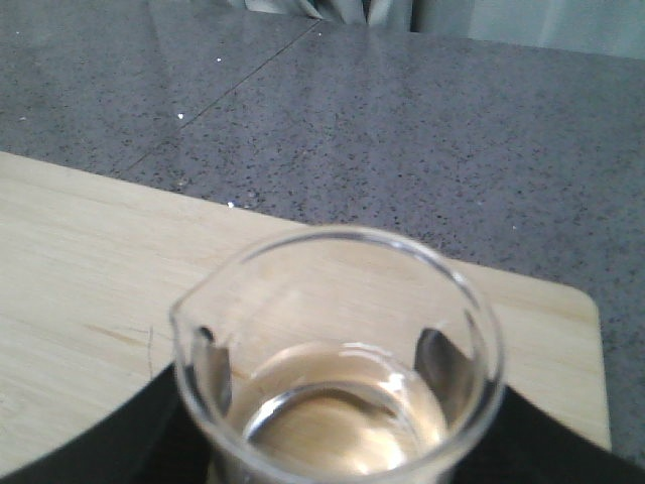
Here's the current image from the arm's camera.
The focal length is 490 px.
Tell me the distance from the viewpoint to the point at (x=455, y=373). 9.3 centimeters
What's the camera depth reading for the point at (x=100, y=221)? 19.2 centimeters
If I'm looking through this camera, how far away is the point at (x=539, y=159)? 27.4 centimeters
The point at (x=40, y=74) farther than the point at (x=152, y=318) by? 19.8 centimeters
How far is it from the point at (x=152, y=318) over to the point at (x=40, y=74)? 28.4 centimeters
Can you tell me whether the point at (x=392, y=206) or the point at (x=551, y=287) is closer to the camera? The point at (x=551, y=287)
